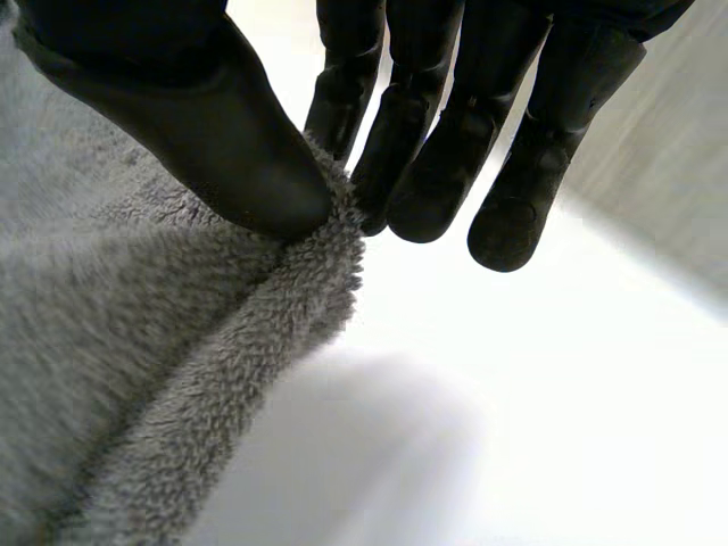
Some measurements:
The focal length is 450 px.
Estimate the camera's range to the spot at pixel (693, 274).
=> 54.0cm
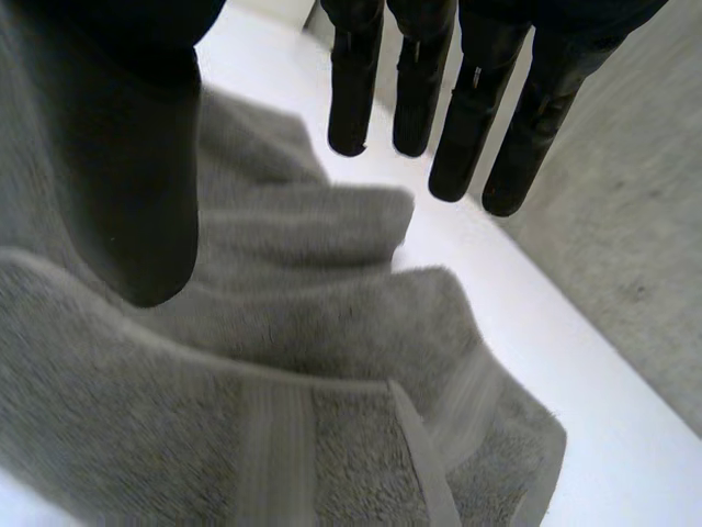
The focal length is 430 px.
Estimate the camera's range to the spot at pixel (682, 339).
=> 52.0cm
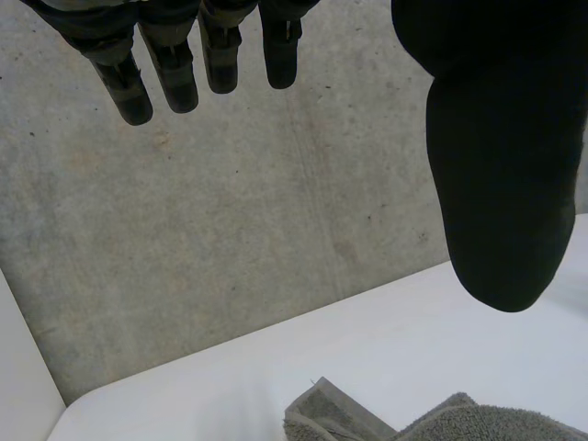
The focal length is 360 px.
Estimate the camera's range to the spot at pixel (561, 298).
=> 58.5cm
